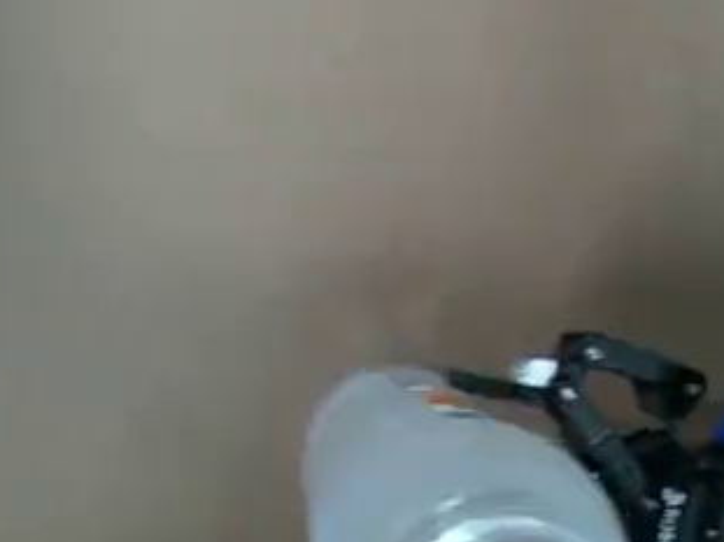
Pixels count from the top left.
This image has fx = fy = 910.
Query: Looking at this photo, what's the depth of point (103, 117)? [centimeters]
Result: About 43.4 centimeters from the camera.
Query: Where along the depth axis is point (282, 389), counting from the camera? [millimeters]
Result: 437 millimeters from the camera.
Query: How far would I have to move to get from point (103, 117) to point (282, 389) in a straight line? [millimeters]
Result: 145 millimeters
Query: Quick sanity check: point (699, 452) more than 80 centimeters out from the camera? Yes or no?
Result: no
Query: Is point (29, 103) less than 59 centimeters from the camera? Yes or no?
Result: yes
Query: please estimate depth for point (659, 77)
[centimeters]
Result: 45.7 centimeters.
